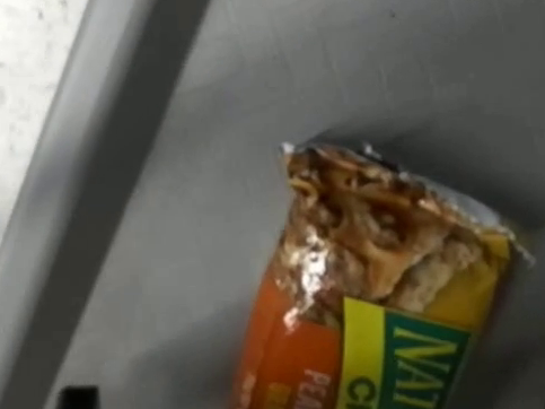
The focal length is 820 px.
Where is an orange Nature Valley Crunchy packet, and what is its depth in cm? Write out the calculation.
Position in the image: (393, 250)
Opposite edges: (241, 355), (444, 405)
Apparent size = √((444 − 241)² + (405 − 355)²) = 209 px
Physical size ≈ 4.1 cm
Depth = focal length × physical size ÷ apparent size = 820 × 4.1 ÷ 209 = 16.1 cm
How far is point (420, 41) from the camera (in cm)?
16.5
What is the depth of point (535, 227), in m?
0.174
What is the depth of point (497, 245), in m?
0.154
